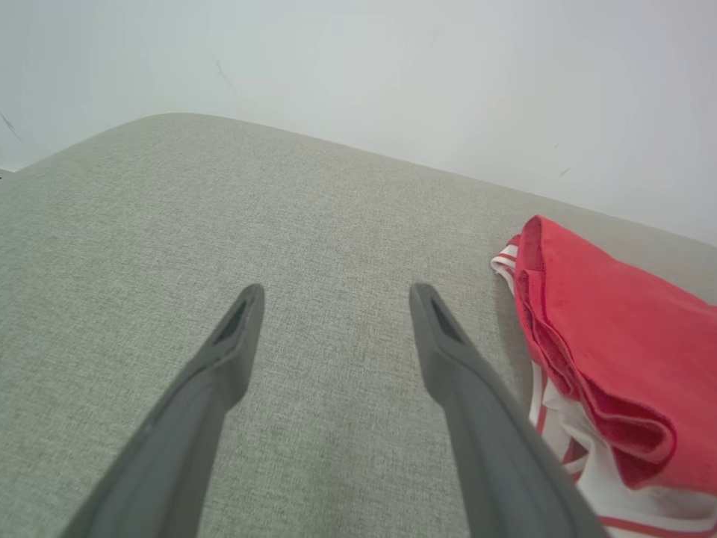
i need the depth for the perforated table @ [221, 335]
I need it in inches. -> I don't see the perforated table anywhere in the frame.
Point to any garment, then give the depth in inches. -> [659, 358], 8.0 in
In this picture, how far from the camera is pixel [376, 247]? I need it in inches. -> 10.6 in from the camera.
